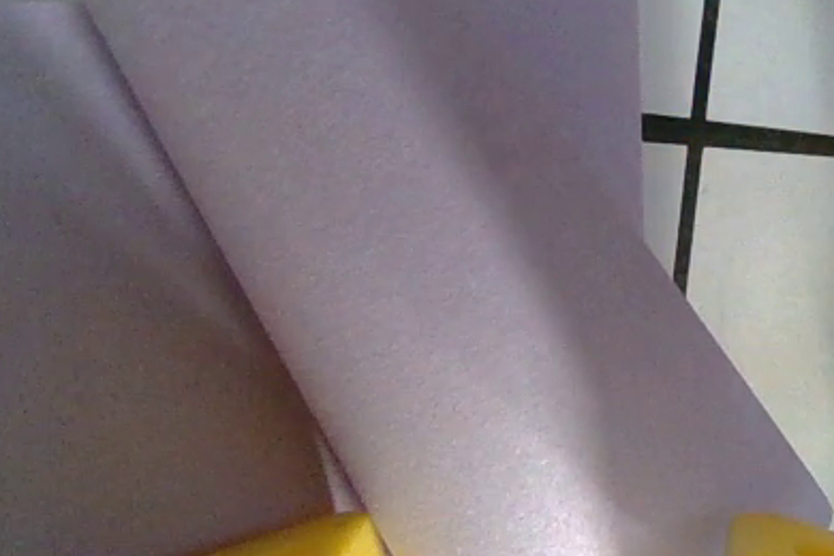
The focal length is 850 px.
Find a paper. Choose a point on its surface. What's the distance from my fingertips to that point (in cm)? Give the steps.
Where the fingertips would meet: at (549, 552), depth ≈ 9.4 cm
Paper: at (552, 443), depth ≈ 8.6 cm
Forward = object depth − fingertip depth = 8.6 − 9.4 = -0.8 cm
Right of the fingertips ≈ 0.0 cm
Down from the fingertips ≈ -1.4 cm
Total distance = √(forward² + right² + down²) = √((-0.8)² + 0.0² + (-1.4)²) = 1.6 cm
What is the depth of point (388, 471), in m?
0.09
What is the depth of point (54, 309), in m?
0.07
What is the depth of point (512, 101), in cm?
8.1
